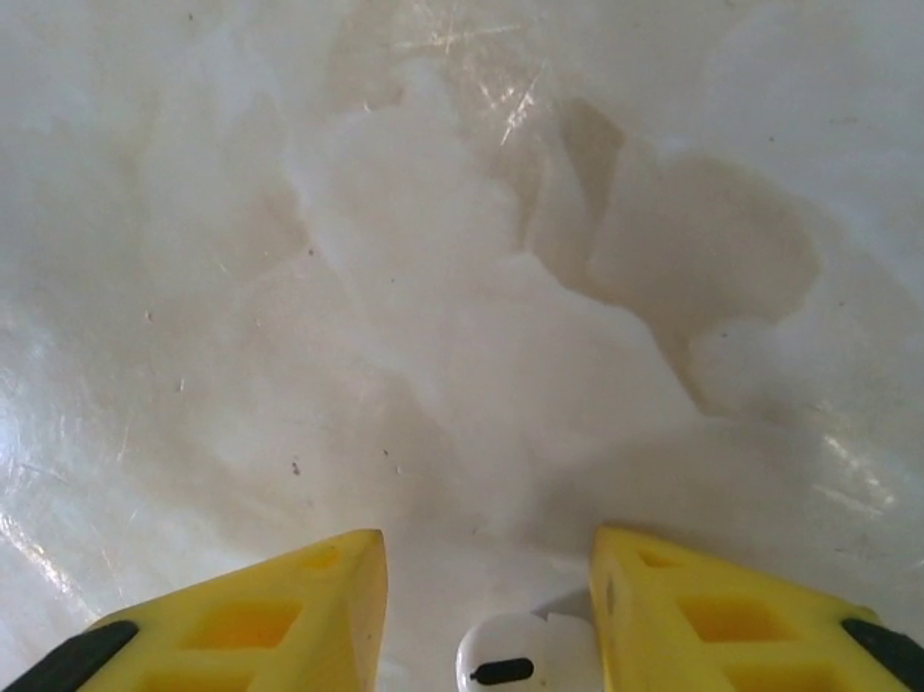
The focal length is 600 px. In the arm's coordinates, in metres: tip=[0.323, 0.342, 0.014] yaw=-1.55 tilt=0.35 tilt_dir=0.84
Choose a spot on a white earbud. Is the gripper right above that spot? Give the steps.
White earbud: at (513, 665)
Going straight down, the gripper lands at: (496, 545)
Offset right in the picture ≈ 0.005 m
Offset up in the picture ≈ -0.013 m
Picture right, in the arm's axes = (cos(yaw), sin(yaw)) = (cos(-1.55), sin(-1.55)) = (0.021, -1.000)
Picture up, in the arm's axes = (-sin(yaw), cos(yaw)) = (1.000, 0.021)
Move = offset right · picture right + offset up · picture up = 0.005 · (0.021, -1.000) + (-0.013) · (1.000, 0.021) = (-0.013, -0.005) m
New position = tip + move = (0.323, 0.342) + (-0.013, -0.005) = (0.310, 0.337) m
Distance to move = √((-0.013)² + (-0.005)²) = 0.014 m
Lined up (within 0.02 m)? 0.014 < 0.02, so yes
